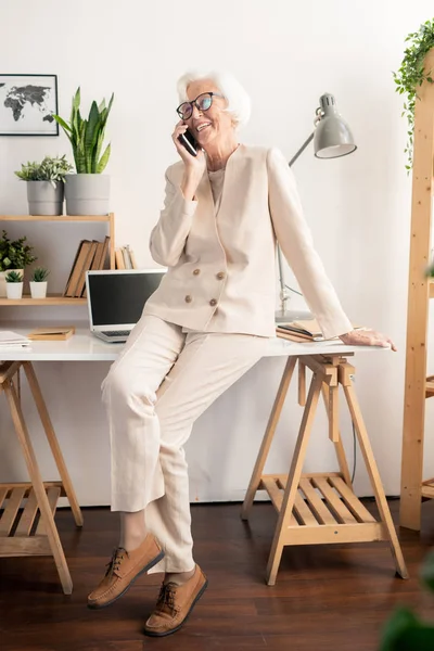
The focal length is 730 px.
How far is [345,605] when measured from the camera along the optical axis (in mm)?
2191

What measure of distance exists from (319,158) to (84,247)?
1.00 meters

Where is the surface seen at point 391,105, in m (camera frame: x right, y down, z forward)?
(0.70, -0.88, 2.92)

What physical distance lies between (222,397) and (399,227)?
1.01m

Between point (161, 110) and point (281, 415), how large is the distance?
4.36ft

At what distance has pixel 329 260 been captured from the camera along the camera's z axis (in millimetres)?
2975

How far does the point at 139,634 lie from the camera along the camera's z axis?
2.03 m

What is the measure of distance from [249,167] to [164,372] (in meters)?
0.68

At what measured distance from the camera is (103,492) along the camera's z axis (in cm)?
303

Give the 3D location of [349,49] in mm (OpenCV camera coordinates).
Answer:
(525, -1091, 2877)

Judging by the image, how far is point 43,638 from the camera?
6.61ft

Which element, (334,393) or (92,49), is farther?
(92,49)

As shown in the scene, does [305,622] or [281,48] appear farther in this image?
[281,48]

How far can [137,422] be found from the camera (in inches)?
78.0

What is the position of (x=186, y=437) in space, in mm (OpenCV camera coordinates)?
(-91, 329, 2135)

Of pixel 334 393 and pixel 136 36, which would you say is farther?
pixel 136 36

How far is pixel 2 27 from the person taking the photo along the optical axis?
2760 mm

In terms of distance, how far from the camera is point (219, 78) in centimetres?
223

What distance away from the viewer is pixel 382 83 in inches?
114

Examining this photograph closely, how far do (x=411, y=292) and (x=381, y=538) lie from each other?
0.90 metres

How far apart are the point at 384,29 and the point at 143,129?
103 centimetres
